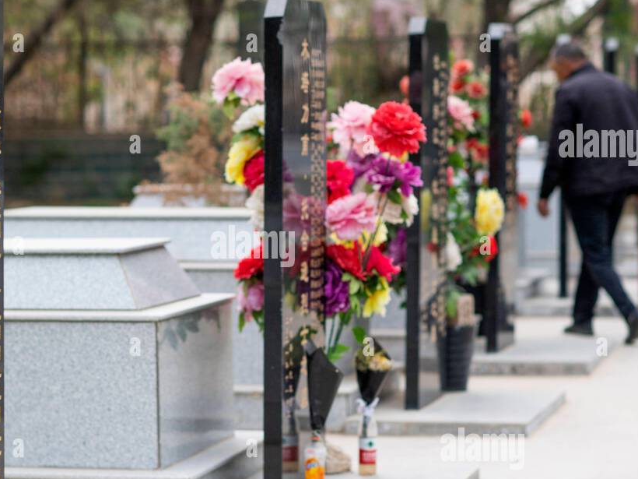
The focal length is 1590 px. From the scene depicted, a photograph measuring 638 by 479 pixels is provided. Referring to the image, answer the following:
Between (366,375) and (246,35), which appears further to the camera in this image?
(246,35)

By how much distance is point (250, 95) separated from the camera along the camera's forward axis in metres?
6.56

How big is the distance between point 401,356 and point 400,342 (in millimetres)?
137

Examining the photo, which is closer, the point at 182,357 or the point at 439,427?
the point at 182,357

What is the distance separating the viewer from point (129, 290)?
6.14m

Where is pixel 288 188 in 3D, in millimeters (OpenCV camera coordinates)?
(-116, -191, 6047)

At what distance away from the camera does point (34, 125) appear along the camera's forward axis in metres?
24.3

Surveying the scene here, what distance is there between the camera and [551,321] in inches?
496

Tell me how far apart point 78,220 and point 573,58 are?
13.9 ft

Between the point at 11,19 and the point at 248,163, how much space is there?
1647cm

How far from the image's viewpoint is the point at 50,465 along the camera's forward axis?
20.2ft

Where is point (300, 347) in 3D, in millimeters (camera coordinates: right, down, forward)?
(-71, 422, 6220)

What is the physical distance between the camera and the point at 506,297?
36.7 ft

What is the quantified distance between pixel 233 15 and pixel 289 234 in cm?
1927

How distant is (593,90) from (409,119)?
438 cm

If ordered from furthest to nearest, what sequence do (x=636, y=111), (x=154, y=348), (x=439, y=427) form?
(x=636, y=111) → (x=439, y=427) → (x=154, y=348)

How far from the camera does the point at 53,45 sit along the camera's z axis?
23537mm

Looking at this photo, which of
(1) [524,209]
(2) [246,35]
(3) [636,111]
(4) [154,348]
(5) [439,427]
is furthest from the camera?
(2) [246,35]

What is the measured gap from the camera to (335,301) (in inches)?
256

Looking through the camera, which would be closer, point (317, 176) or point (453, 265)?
point (317, 176)

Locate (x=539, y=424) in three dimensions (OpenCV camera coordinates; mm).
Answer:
(1138, 952, 8266)

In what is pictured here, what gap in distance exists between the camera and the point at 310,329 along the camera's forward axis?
632 cm

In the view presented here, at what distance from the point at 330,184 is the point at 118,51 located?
17447 mm
